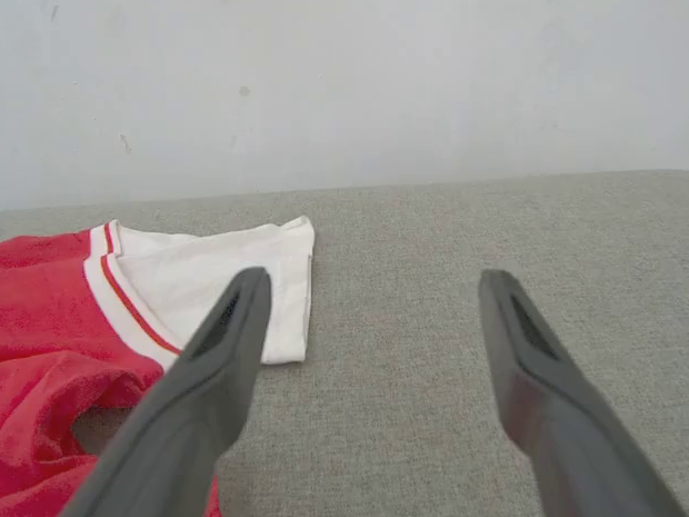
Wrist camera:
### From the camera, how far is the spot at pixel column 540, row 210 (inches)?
15.4 inches.

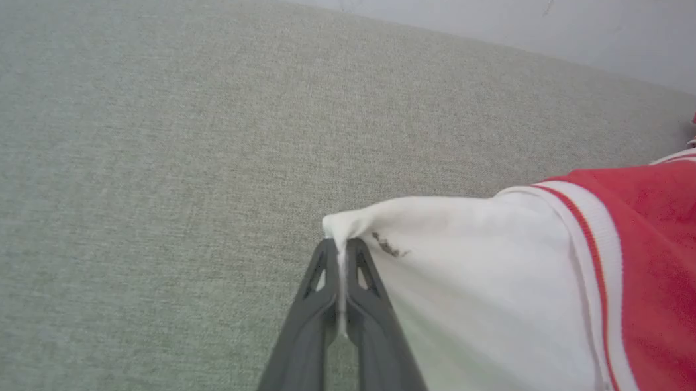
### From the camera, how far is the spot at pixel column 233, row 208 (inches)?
5.5 inches.

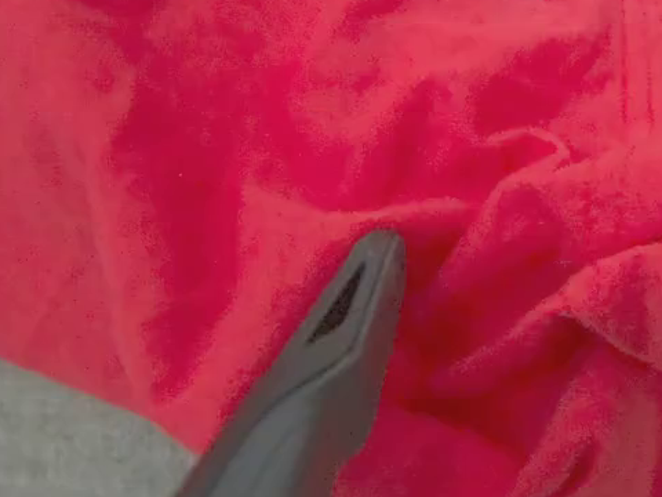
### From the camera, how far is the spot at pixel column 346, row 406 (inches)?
3.4 inches.

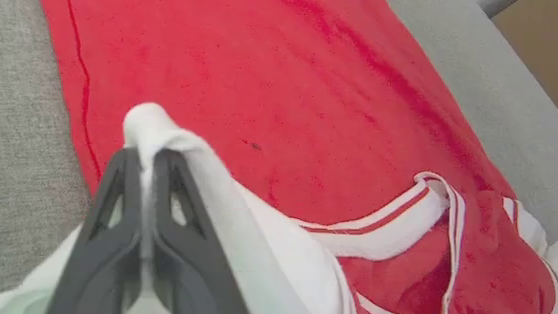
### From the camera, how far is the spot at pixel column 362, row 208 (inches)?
10.9 inches.

